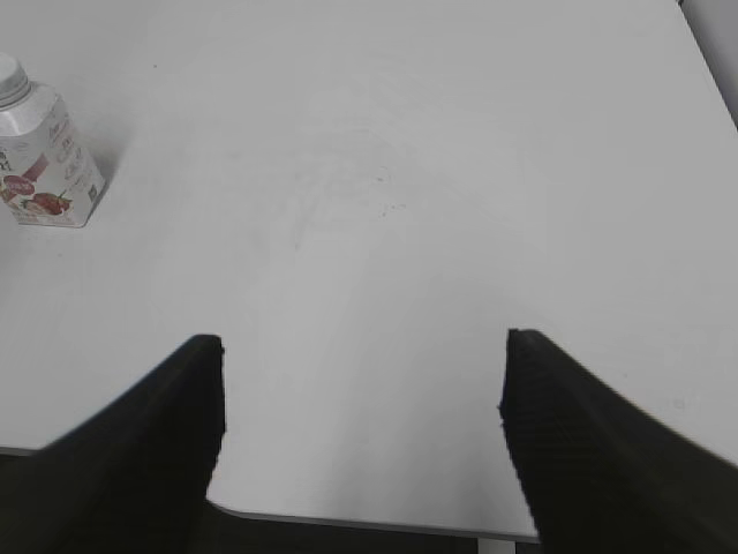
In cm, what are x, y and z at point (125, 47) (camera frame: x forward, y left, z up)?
(58.9, 25.4, 21.5)

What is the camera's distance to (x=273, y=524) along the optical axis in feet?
1.087

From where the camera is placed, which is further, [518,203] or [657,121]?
[657,121]

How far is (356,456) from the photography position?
33.8 cm

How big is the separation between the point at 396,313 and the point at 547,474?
298mm

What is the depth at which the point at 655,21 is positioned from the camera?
612 mm

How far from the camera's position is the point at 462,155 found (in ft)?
1.612

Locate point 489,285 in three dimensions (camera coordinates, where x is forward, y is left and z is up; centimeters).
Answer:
(41.0, -8.6, -2.1)

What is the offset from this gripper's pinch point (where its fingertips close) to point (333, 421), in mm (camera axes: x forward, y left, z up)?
(229, 22, -77)

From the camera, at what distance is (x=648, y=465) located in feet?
0.236

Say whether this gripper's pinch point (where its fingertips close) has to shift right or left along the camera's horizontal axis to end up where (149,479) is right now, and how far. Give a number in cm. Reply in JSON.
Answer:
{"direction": "left", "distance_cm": 3.1}

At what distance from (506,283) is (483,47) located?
29.2cm

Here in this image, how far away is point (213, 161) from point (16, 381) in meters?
0.224

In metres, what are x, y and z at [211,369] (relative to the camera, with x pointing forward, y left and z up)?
(0.110, 0.031, -0.022)

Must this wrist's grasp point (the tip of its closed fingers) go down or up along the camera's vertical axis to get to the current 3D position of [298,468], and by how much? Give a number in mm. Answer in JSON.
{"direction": "down", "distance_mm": 99}

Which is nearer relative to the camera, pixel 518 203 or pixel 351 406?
pixel 351 406

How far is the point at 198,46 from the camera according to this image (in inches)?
23.22

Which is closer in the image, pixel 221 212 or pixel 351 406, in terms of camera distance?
pixel 351 406

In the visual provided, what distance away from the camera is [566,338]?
38.4cm

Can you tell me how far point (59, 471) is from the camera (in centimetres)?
7.2

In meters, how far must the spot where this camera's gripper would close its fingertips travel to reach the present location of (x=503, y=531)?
0.240

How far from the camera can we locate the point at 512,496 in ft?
1.062

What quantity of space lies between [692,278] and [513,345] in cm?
36.2

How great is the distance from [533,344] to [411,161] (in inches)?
15.43

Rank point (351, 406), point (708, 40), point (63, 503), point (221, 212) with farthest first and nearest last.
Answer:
point (708, 40) → point (221, 212) → point (351, 406) → point (63, 503)

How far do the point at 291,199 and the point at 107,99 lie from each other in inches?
8.75

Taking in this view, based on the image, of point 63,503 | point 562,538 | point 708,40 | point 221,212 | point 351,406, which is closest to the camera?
point 63,503
